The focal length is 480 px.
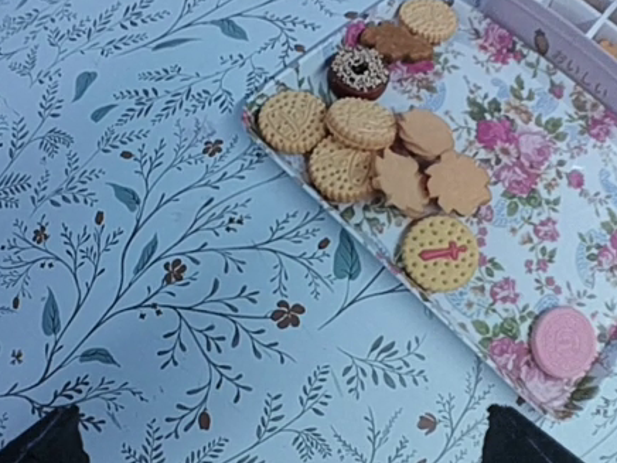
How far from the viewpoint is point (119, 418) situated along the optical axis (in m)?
0.261

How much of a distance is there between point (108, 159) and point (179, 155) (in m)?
0.054

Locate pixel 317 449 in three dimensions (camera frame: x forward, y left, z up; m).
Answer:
(0.255, -0.006, -0.123)

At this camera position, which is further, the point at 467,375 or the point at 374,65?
the point at 374,65

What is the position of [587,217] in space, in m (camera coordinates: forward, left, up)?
(0.297, -0.194, 0.007)

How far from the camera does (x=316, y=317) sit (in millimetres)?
283

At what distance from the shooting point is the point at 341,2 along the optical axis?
0.375 meters

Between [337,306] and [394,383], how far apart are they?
0.057m

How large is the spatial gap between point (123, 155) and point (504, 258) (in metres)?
0.268

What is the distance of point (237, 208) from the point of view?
0.308 m

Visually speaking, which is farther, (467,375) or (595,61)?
(595,61)

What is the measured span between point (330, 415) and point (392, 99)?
0.215 meters

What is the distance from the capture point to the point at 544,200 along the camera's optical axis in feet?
0.991

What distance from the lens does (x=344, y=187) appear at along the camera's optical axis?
0.297 m

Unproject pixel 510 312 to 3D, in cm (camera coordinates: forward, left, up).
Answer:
(27.7, -12.3, -5.0)

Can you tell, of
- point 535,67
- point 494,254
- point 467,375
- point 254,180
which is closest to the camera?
point 467,375

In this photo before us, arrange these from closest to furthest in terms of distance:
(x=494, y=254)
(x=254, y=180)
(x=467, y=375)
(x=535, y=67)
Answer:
(x=467, y=375) → (x=494, y=254) → (x=254, y=180) → (x=535, y=67)

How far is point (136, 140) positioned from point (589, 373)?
343mm

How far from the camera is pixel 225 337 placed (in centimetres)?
27.9

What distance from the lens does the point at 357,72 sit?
1.080 ft

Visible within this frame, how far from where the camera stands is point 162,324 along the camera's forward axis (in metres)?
0.282

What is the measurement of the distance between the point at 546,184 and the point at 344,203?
144mm

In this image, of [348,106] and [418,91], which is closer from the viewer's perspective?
[348,106]
